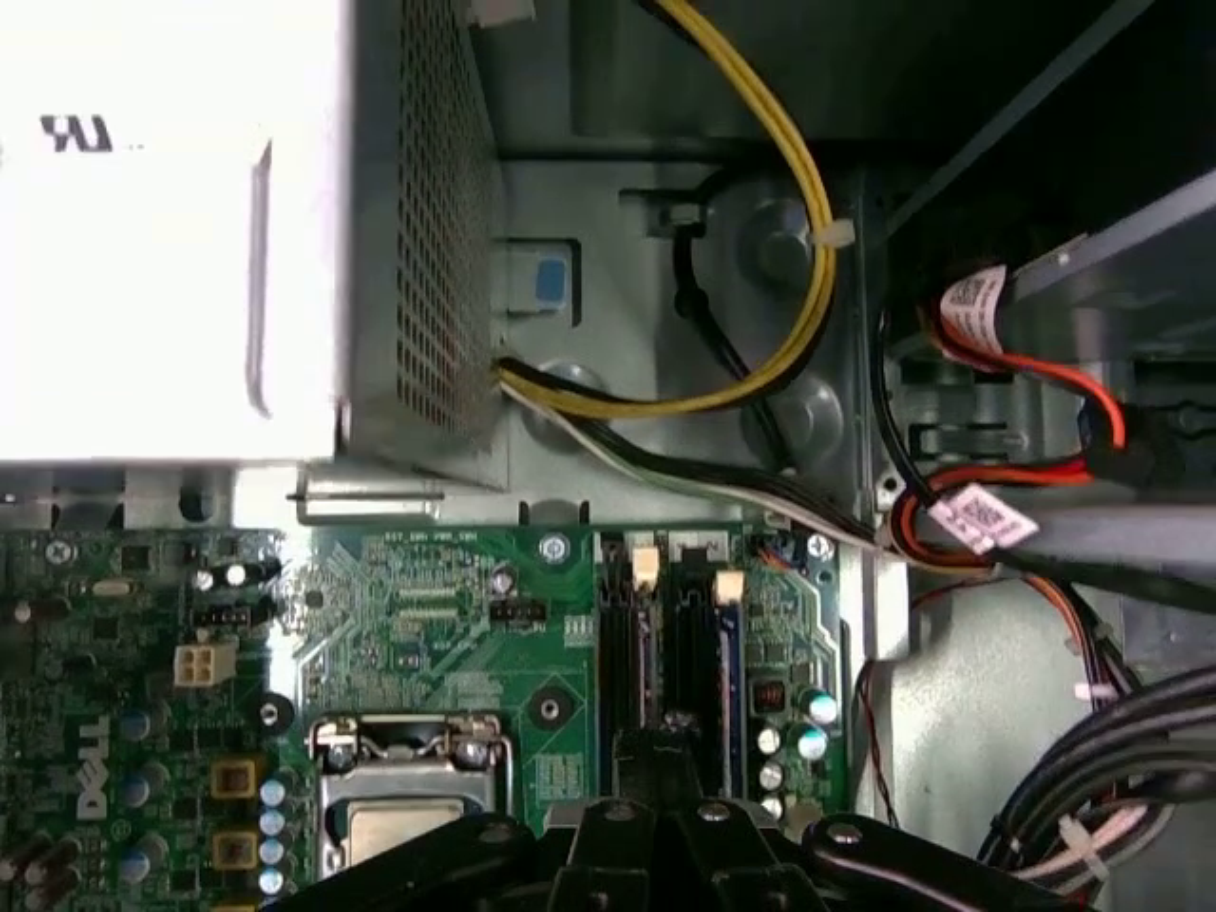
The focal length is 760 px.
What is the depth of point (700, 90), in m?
0.184
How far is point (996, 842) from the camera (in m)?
0.170
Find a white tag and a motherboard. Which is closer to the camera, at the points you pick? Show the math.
White tag: pixel (969, 303), depth ≈ 15.6 cm
Motherboard: pixel (242, 711), depth ≈ 20.1 cm
Depths: 15.6 < 20.1
Closer: white tag
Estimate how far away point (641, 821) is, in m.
0.104
